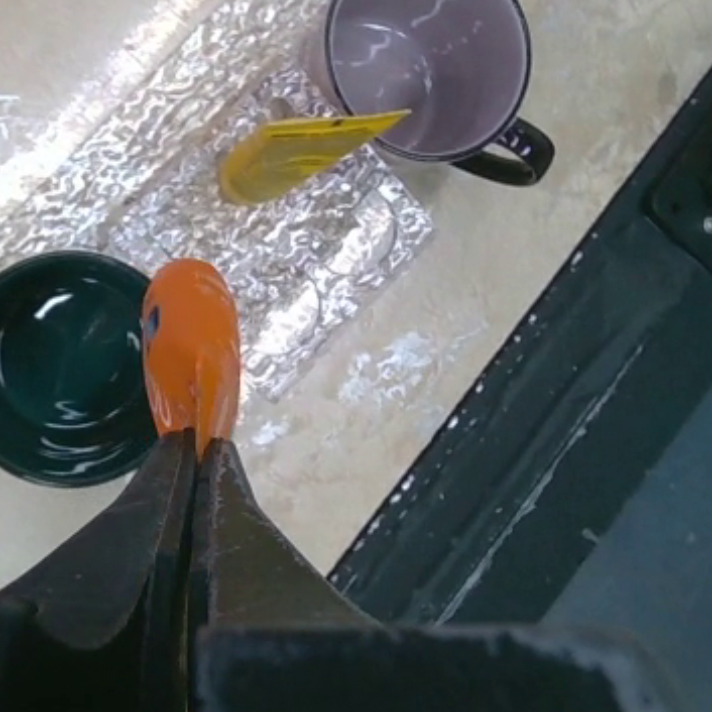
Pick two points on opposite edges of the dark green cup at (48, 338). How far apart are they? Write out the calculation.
Real size ~ 8.6 cm
Edges: (46, 255), (52, 485)
Apparent size = sqrt((52 - 46)**2 + (485 - 255)**2) = 230 px
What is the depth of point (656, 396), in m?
0.436
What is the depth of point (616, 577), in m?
0.435
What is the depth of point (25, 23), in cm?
36.9
